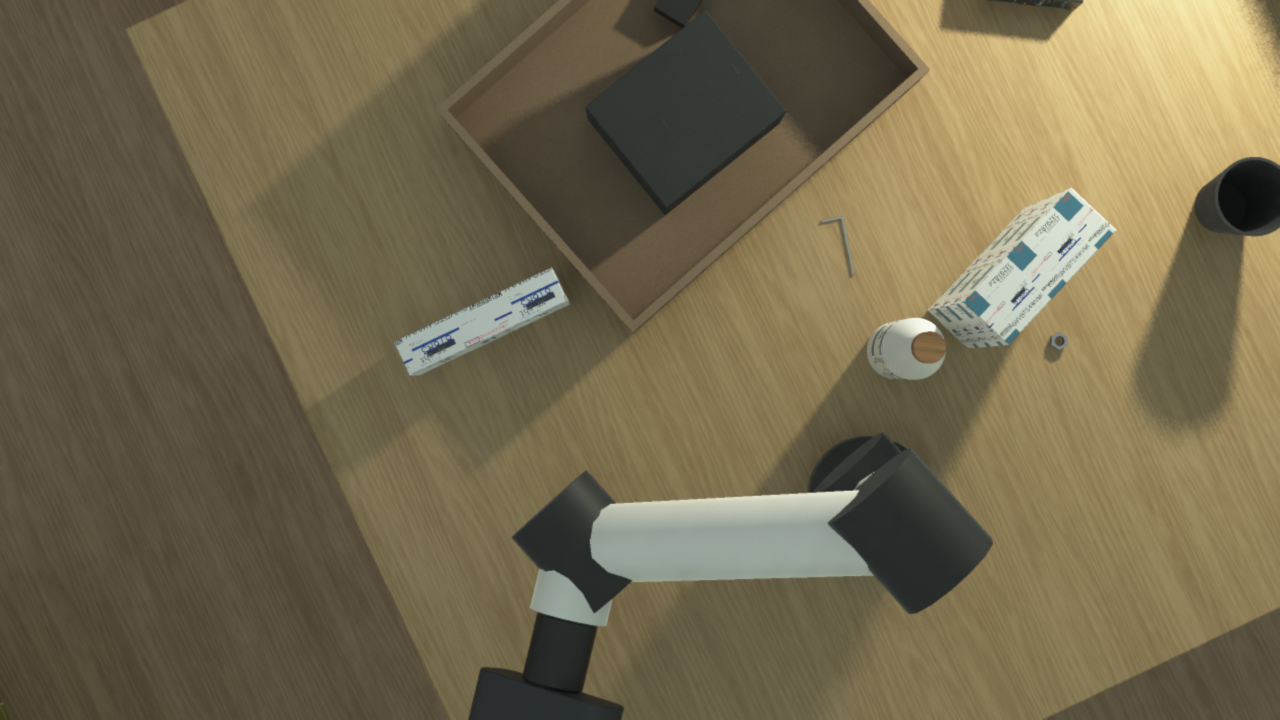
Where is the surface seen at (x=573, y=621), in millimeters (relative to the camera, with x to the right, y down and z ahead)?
(-62, 243, 1744)

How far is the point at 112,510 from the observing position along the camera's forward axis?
8.758 feet

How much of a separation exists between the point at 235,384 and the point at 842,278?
1.07 metres

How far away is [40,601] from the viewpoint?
2668 millimetres

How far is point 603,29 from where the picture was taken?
1959 millimetres

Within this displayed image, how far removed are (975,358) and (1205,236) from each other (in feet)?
0.90

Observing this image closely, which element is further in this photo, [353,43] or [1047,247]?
[353,43]

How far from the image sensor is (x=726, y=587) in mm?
1957

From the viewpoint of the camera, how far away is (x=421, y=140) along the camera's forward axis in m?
1.96

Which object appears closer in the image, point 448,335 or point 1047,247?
point 1047,247

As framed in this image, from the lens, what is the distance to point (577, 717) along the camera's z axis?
1.71 metres

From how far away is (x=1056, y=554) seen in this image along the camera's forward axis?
1.96m

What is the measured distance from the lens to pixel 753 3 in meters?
1.96

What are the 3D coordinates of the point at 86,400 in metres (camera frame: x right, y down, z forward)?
(-0.789, 0.058, 2.671)

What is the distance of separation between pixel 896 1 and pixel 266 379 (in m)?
1.14

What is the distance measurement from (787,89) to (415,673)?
1123 mm
